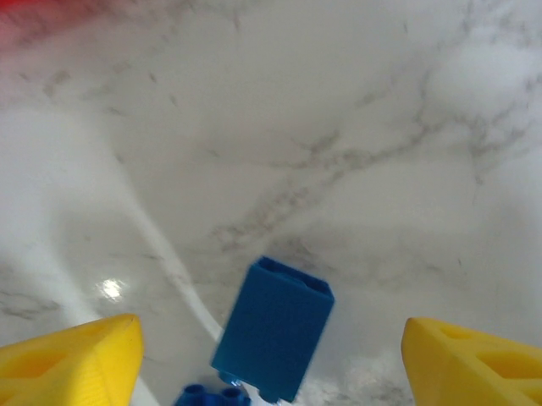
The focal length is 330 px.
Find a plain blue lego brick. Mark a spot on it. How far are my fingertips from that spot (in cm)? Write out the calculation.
Where the fingertips would meet: at (272, 334), depth ≈ 9.3 cm
Plain blue lego brick: at (283, 306), depth ≈ 11.2 cm
Forward = object depth - fingertip depth = 11.2 - 9.3 = 1.9 cm
Right of the fingertips ≈ 0.4 cm
Down from the fingertips ≈ -0.2 cm
Straight-line distance = sqrt(forward^2 + right^2 + down^2) = sqrt(1.9^2 + 0.4^2 + (-0.2)^2) = 2.0 cm
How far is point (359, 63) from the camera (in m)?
0.145
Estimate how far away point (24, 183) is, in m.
0.158
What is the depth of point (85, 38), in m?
0.159
